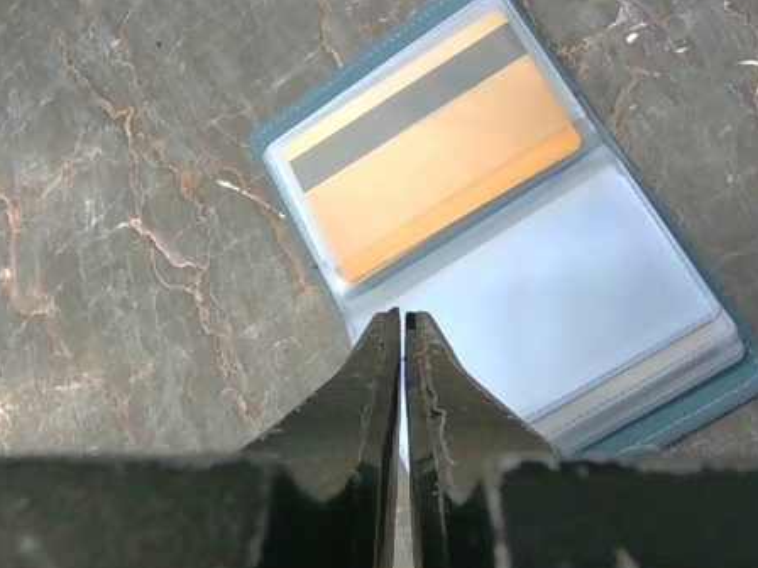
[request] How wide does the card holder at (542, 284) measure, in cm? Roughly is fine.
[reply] 10 cm or so.
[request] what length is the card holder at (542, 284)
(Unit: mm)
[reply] close to 146 mm
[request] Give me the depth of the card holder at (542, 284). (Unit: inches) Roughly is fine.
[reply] Approximately 8 in.
